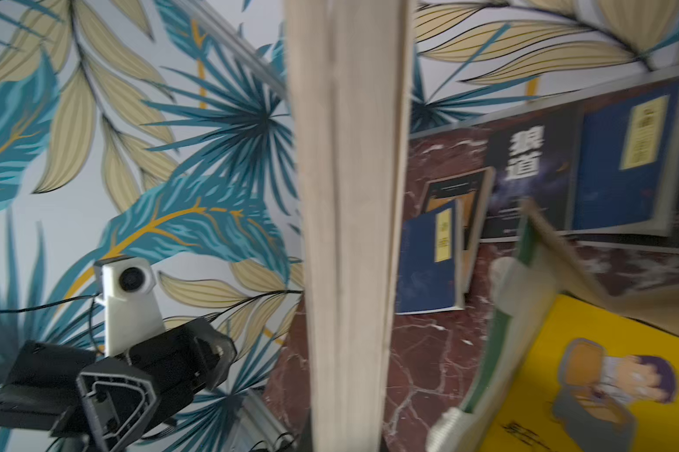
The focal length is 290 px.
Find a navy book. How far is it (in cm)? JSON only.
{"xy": [429, 288], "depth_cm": 51.0}
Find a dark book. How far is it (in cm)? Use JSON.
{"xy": [534, 150], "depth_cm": 48.1}
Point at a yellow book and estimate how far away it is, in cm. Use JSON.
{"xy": [612, 427], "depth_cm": 27.5}
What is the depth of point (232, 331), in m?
0.78
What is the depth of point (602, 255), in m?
0.38
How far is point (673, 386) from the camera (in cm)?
26.0
